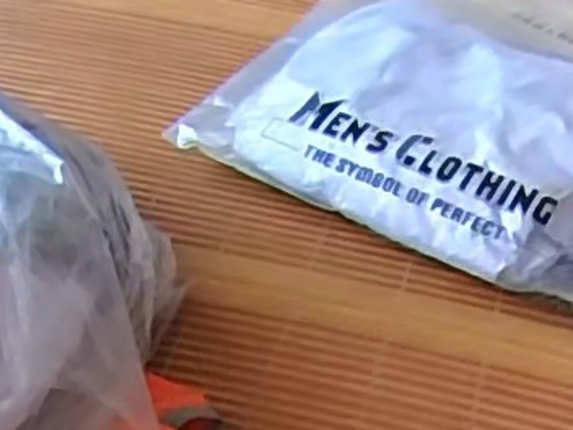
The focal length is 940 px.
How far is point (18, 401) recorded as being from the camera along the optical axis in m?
0.447

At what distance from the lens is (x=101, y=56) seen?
2.773ft

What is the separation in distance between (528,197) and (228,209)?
0.709 ft

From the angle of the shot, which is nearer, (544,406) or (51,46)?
(544,406)

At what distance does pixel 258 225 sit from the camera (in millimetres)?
680

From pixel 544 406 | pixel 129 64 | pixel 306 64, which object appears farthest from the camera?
pixel 129 64

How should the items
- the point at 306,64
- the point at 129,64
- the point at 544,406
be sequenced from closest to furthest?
the point at 544,406 < the point at 306,64 < the point at 129,64

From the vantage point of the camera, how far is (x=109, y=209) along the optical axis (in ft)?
1.839

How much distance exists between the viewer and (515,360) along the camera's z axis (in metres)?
0.587

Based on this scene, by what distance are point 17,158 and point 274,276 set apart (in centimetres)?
19.9

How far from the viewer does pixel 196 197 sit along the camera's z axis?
69.8 centimetres

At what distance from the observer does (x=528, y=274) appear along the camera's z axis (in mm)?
600

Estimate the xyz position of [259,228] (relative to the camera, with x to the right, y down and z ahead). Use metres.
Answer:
(-0.019, 0.010, 0.676)

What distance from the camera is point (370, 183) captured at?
64.8 cm

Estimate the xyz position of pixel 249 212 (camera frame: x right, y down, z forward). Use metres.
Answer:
(-0.026, -0.002, 0.688)

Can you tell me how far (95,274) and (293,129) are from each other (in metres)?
0.231

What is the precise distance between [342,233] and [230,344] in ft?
0.378

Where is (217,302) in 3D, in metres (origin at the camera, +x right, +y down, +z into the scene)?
(-0.046, 0.058, 0.632)

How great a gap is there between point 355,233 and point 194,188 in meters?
0.131

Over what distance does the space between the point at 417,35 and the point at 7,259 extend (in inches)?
16.64

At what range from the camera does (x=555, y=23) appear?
0.823m

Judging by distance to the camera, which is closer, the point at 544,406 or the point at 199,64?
the point at 544,406

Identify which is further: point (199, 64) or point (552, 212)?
point (199, 64)
